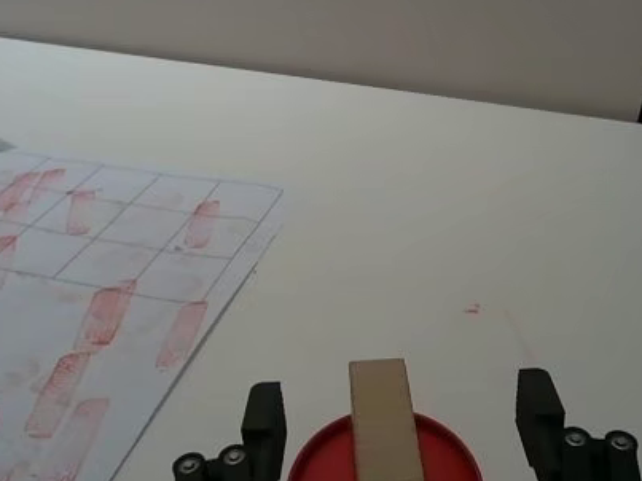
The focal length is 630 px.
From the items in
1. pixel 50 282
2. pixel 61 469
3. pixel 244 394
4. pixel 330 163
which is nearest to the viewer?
pixel 61 469

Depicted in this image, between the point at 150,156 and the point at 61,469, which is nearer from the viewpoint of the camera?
the point at 61,469

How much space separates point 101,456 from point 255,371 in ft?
0.20

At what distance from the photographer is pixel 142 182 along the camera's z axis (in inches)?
14.45

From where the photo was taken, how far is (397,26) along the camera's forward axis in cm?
46.0

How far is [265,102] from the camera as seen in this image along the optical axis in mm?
443

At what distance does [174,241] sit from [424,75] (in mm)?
249

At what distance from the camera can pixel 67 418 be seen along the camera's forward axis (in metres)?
0.24

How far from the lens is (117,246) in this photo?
12.62 inches

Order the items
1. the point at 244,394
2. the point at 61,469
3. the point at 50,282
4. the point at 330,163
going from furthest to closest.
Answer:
the point at 330,163, the point at 50,282, the point at 244,394, the point at 61,469

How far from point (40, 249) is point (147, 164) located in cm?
8.5

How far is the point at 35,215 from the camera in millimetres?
346

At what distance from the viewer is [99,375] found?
25.5 cm

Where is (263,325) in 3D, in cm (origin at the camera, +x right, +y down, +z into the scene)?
(-2.4, 3.6, 27.3)

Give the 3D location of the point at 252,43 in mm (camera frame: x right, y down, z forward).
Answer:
(-54, -156, 504)

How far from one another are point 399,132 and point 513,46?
0.12 metres

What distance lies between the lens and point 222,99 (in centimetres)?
45.1

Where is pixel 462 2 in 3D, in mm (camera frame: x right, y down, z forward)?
(101, -170, 435)

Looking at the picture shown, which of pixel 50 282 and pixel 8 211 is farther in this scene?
pixel 8 211

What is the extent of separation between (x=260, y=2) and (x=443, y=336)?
0.33 metres

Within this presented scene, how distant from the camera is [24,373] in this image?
258 millimetres

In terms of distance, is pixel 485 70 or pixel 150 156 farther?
pixel 485 70

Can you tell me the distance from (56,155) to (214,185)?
0.11 m
